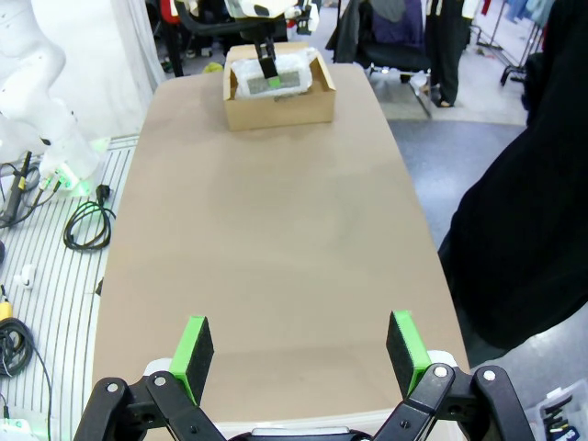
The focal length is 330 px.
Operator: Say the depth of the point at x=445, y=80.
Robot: Maybe 214cm.
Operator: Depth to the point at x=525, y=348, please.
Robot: Approximately 128cm.
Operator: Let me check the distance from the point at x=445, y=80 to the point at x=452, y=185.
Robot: roughly 89cm
